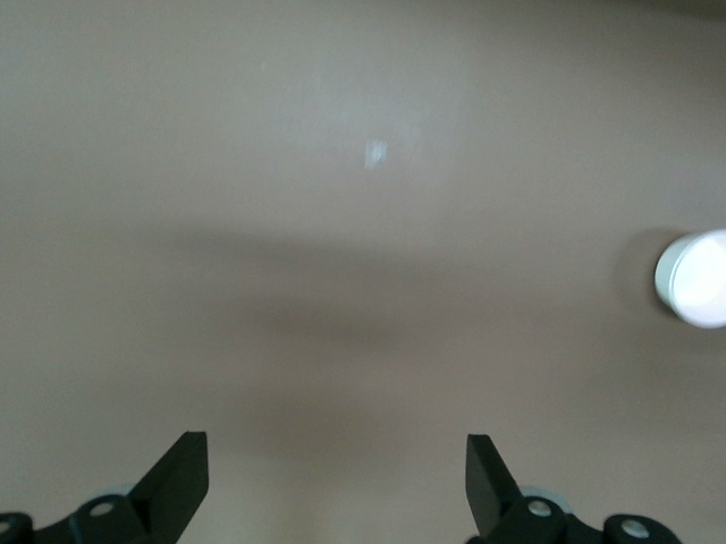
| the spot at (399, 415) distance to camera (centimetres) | 61.8 |
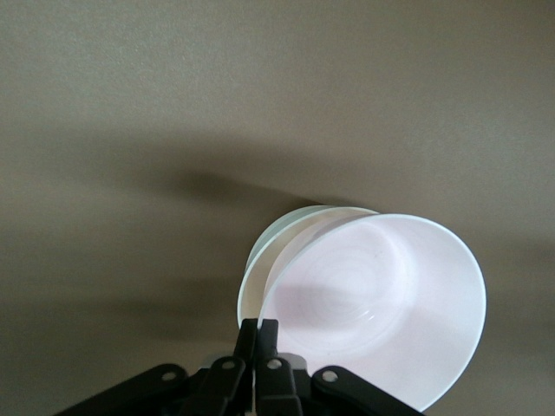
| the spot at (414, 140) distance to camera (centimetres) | 23.9 |
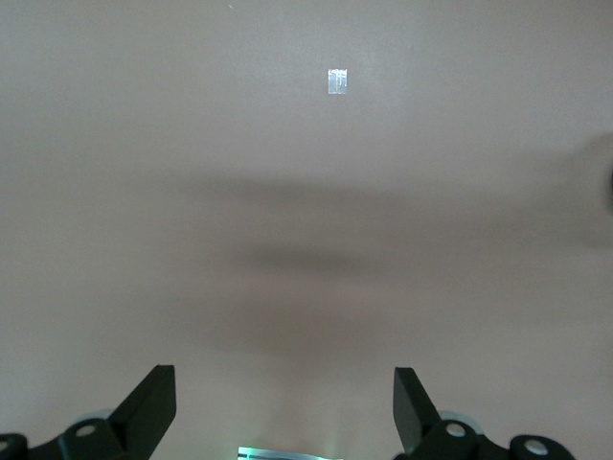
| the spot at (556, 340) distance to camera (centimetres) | 59.0 |
